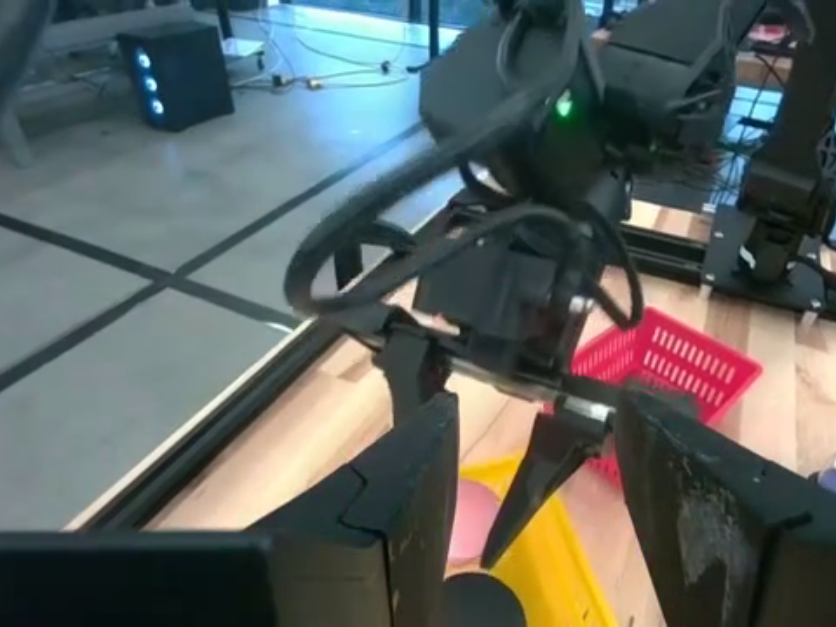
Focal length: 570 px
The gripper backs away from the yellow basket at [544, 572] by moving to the left.
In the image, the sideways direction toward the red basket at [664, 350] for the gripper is right.
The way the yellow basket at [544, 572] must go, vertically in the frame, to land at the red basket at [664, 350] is up.
